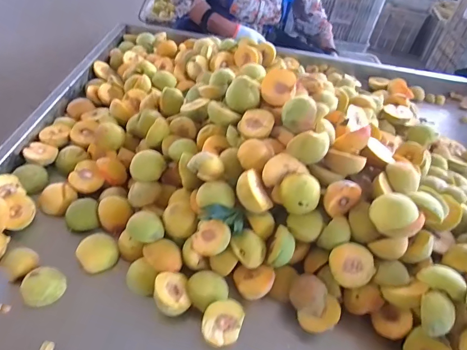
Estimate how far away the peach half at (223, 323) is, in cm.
49.3
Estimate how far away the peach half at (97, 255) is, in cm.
54.2
